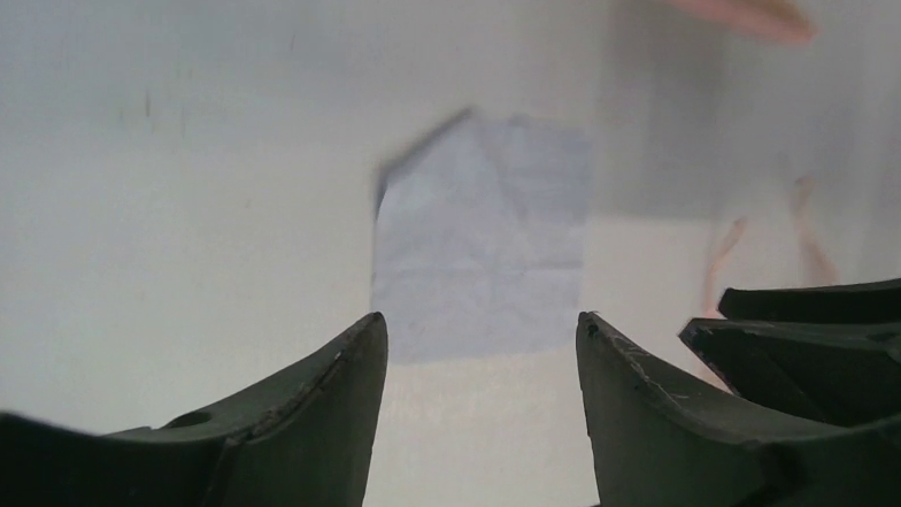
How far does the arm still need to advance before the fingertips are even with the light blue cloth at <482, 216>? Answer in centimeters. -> The axial distance from the jaws to the light blue cloth at <482, 216> is 12.1 cm.
